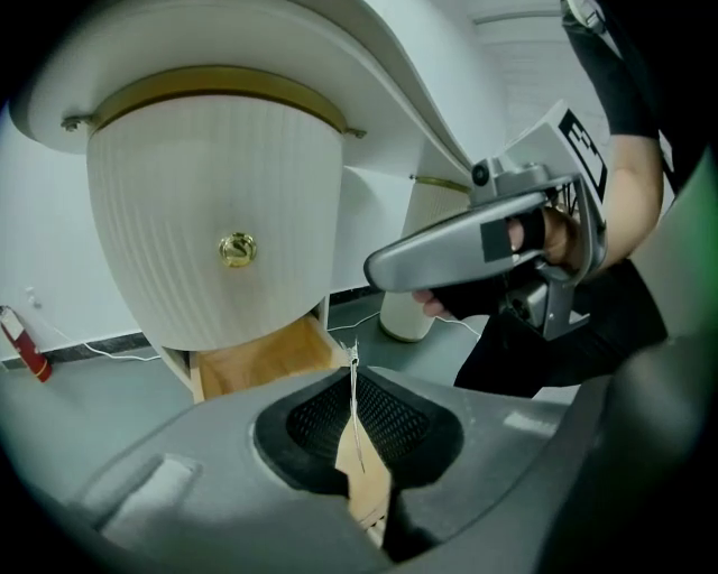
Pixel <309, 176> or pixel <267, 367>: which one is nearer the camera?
pixel <309, 176>
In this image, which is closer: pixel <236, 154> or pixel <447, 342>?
pixel <236, 154>
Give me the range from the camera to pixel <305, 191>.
0.148 m
